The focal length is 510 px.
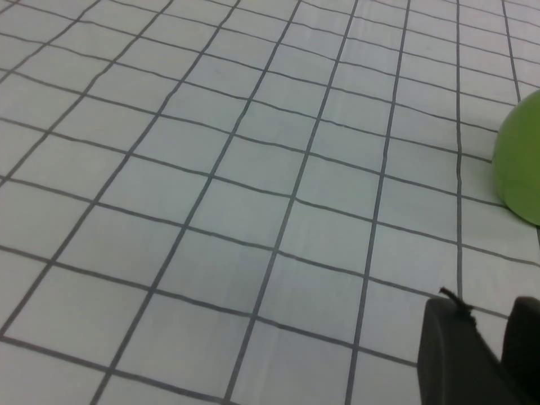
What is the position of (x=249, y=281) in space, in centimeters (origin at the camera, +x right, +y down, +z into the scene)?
(-1.0, 3.7, 23.8)

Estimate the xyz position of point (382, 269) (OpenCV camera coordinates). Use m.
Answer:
(0.057, 0.034, 0.254)

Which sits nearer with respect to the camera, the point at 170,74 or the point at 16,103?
the point at 16,103

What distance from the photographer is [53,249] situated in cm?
23.6

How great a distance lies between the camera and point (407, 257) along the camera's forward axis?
261 mm

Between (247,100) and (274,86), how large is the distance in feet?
0.090

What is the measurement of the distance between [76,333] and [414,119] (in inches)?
9.91

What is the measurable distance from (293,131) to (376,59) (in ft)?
0.406

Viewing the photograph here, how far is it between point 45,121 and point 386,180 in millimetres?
199

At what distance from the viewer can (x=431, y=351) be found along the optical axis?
0.102 m

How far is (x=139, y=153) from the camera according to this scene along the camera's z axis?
0.286 meters

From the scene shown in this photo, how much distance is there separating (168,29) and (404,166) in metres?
0.202

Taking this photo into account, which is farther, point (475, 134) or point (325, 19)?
point (325, 19)

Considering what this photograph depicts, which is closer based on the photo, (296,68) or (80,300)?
(80,300)

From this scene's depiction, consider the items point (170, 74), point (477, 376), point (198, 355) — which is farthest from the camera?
point (170, 74)

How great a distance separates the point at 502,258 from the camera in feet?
0.890

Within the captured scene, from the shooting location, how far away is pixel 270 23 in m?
0.411

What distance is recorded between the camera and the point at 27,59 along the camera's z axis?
1.081 feet

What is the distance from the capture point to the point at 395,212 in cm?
28.4

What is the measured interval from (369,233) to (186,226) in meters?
0.096

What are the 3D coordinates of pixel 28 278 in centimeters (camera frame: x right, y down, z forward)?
(-10.5, 3.3, 22.5)

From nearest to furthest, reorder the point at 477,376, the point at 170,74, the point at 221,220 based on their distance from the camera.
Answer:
the point at 477,376 < the point at 221,220 < the point at 170,74

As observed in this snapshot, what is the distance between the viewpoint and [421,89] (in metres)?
0.377
